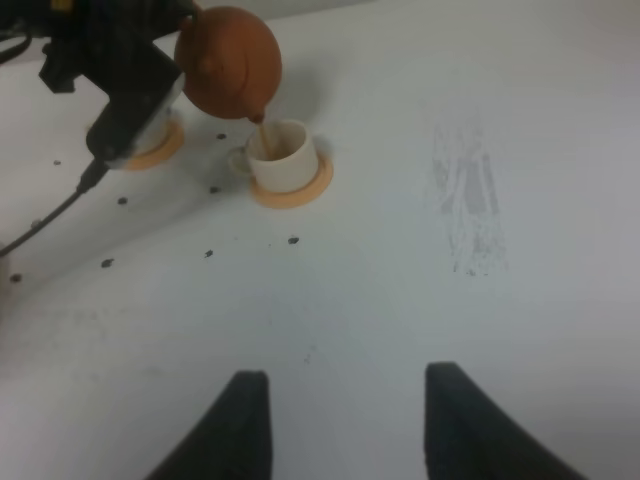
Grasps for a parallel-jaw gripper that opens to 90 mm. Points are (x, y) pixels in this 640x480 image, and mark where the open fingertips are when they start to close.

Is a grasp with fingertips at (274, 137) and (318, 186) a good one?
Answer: Yes

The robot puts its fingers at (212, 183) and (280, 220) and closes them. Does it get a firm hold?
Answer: No

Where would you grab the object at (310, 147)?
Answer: [[244, 194], [329, 144]]

